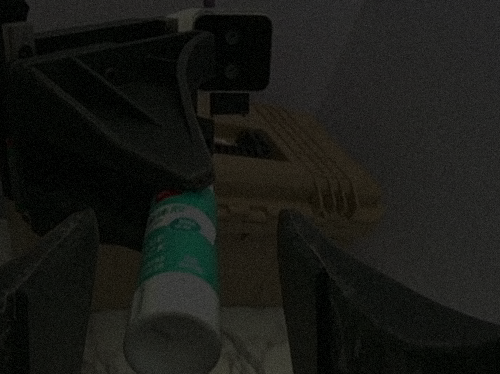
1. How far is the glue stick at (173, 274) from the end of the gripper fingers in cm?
3.6 centimeters
